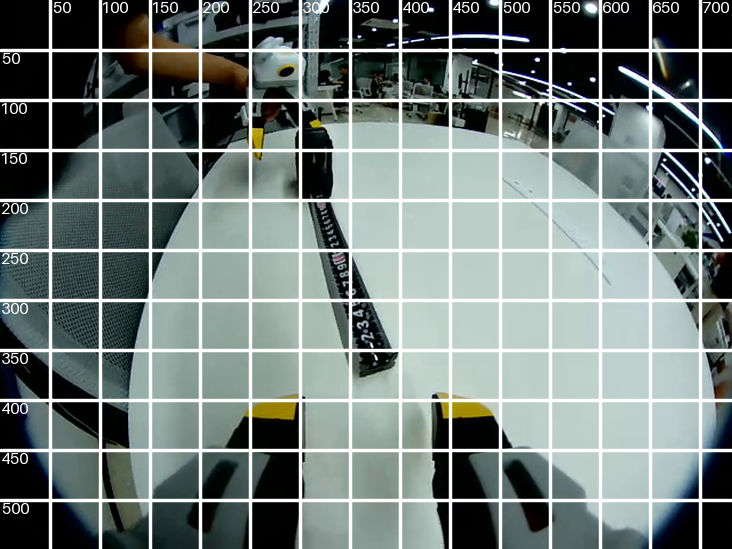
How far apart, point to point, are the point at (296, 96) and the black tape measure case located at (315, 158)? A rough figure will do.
16 cm
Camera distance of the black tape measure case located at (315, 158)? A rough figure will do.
26 cm
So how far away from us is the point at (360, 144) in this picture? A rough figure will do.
46 cm
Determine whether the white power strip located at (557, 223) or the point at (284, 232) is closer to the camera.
the point at (284, 232)
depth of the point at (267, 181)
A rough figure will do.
33 cm
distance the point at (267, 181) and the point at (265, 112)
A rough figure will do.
12 cm
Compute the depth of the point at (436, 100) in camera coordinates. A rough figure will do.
383 cm
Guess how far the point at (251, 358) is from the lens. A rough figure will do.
15 cm
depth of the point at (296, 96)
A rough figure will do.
29 cm
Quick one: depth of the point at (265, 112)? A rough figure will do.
30 cm
